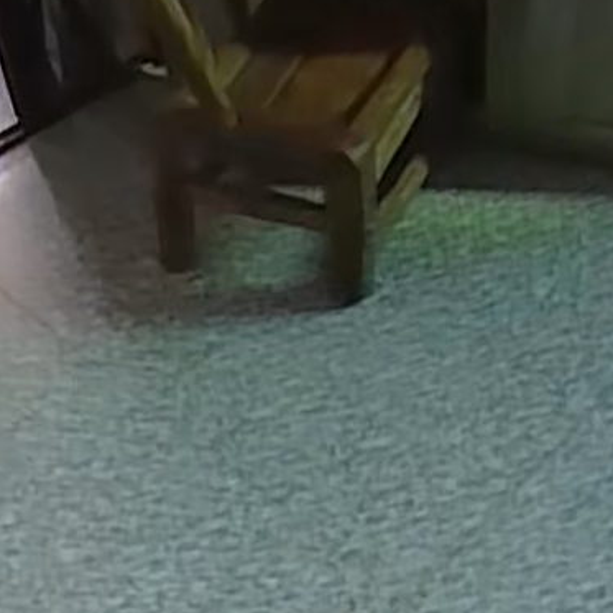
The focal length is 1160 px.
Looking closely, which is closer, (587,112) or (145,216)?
(145,216)

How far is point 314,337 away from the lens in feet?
3.91

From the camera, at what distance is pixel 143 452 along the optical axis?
109.5 cm

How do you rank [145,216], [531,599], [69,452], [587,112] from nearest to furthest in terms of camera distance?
[531,599] < [69,452] < [145,216] < [587,112]

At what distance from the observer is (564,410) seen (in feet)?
3.66

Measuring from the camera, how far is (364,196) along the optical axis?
111.1cm

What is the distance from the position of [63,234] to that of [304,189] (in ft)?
0.97

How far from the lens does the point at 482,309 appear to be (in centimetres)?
121.4

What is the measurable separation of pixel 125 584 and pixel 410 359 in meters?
0.35

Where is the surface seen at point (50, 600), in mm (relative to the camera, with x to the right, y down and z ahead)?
(-212, 243, 994)

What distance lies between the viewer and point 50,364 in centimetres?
117.5

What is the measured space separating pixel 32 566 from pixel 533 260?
60.8 centimetres

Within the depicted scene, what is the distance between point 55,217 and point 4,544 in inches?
15.90

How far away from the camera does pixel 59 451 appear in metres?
1.10

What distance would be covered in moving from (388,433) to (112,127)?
46.6cm

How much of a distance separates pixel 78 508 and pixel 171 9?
17.90 inches

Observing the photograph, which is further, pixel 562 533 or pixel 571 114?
pixel 571 114

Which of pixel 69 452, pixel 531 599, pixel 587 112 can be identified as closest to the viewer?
pixel 531 599

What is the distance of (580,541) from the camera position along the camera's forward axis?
101.0 centimetres

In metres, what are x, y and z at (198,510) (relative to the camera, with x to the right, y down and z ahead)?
(-0.095, 0.178, 1.043)

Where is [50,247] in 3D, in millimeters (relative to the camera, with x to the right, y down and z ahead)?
(-279, -65, 1272)

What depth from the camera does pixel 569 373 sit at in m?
1.15
